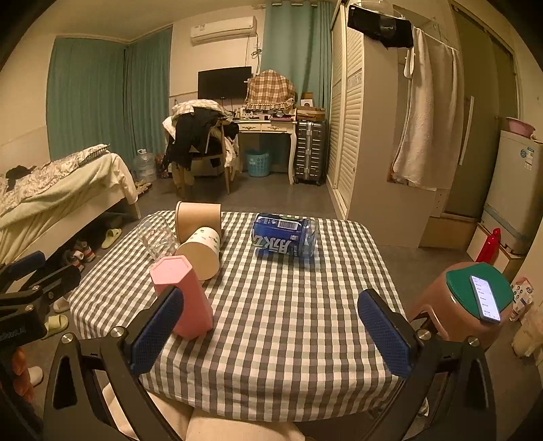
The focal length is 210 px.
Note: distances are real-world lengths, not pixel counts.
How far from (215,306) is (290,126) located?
6.904 ft

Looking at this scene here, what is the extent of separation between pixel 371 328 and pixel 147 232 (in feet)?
1.261

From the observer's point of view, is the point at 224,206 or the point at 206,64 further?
the point at 206,64

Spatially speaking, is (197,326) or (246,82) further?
(246,82)

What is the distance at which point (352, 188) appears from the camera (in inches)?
44.42

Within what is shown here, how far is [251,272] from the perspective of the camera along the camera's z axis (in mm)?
338

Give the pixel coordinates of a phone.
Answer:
(482, 299)

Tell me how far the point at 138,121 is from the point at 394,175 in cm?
365.2

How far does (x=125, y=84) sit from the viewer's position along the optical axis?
2.316 metres

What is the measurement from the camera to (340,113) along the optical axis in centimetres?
157.6

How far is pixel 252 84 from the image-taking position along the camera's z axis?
84.29 inches

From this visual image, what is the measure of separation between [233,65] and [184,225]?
2.670 m

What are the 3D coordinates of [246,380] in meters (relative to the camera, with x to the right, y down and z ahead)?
(-0.028, 0.175, 0.179)

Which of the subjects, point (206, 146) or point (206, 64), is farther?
point (206, 64)

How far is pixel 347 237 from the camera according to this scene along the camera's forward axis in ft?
1.416

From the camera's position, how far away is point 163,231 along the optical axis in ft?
1.139

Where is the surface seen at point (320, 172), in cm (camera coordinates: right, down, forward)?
(54.4, -52.8, 223.1)

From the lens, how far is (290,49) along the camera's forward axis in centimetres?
193.0
